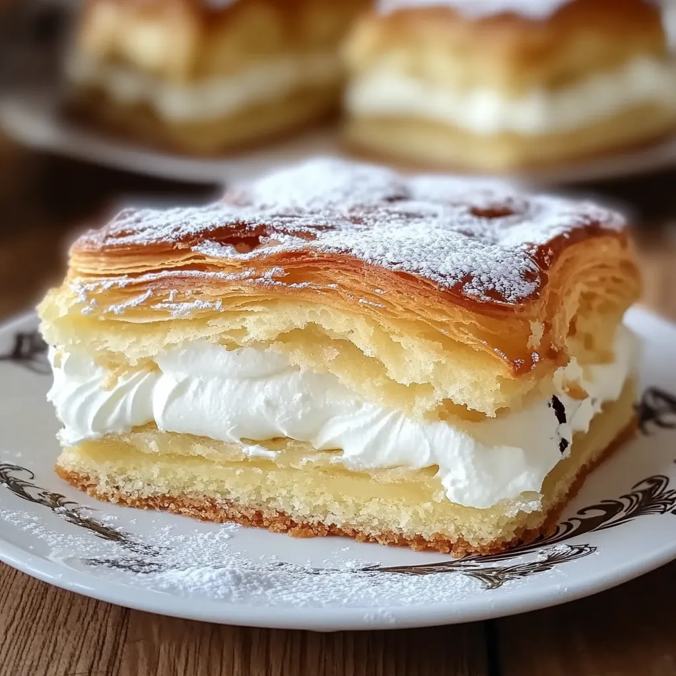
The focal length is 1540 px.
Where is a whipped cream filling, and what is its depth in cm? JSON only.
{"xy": [335, 416], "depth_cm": 25.2}
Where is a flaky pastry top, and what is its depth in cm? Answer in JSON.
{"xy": [360, 280], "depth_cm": 24.1}
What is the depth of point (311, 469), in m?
0.26
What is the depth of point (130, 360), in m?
0.26
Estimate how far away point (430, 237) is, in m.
0.25
